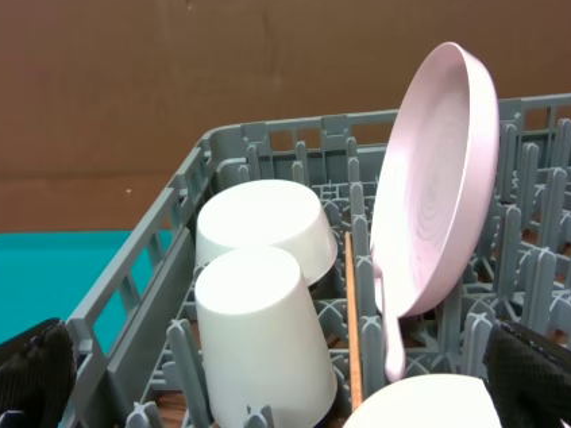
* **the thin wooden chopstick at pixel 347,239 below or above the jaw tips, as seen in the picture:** above
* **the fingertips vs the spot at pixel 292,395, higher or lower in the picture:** higher
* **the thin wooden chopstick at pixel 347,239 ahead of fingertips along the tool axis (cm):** 29.1
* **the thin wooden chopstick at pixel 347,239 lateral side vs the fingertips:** right
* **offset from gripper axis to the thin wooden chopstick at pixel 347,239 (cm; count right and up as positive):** [6.3, -15.4]
